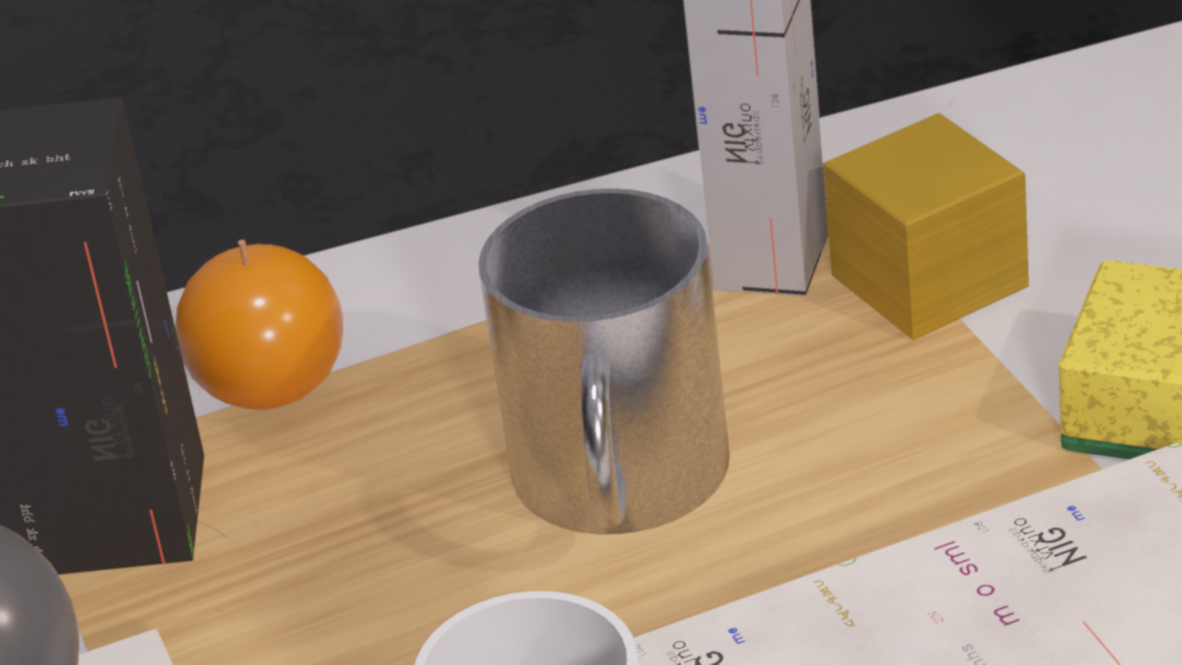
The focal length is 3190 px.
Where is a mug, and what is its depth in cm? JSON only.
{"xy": [612, 380], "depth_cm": 111.5}
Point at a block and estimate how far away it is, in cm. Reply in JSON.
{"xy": [927, 224], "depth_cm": 120.3}
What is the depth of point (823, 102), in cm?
254.0
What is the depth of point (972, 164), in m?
1.224
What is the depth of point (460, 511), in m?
1.177
